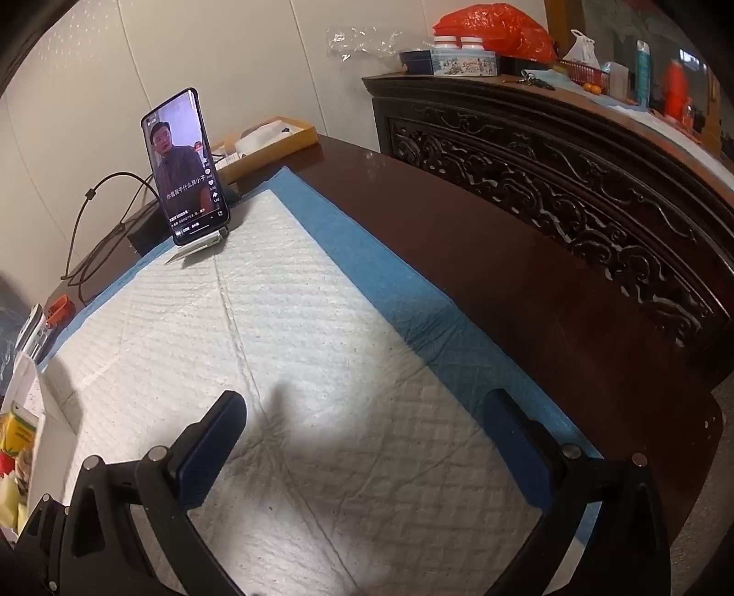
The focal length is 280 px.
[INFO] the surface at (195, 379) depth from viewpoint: 152 mm
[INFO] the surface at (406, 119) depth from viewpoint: 563 mm
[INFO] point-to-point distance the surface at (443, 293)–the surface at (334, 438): 97 mm
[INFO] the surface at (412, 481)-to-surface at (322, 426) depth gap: 23 mm
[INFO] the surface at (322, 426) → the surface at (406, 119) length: 688 mm
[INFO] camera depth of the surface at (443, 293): 157 mm
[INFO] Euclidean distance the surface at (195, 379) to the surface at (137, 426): 63 mm
